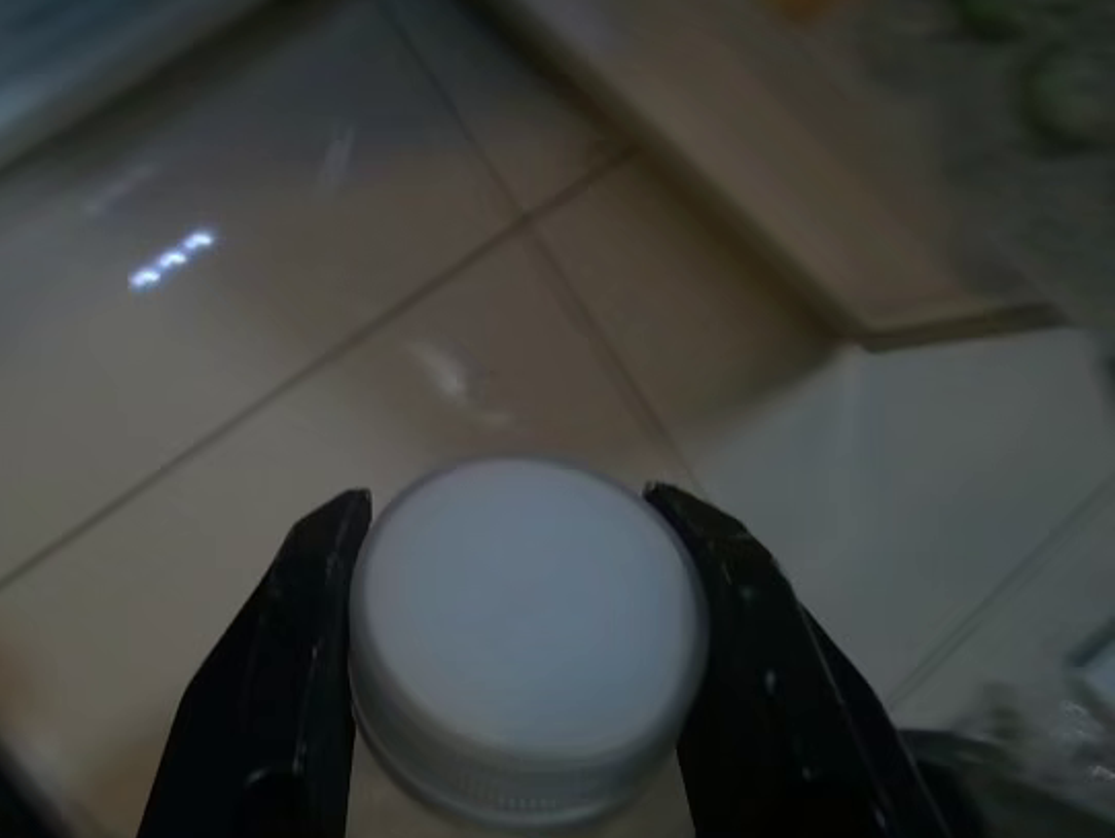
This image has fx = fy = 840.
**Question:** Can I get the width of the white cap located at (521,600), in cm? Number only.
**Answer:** 3.3

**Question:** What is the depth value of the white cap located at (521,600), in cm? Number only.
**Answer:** 7.9

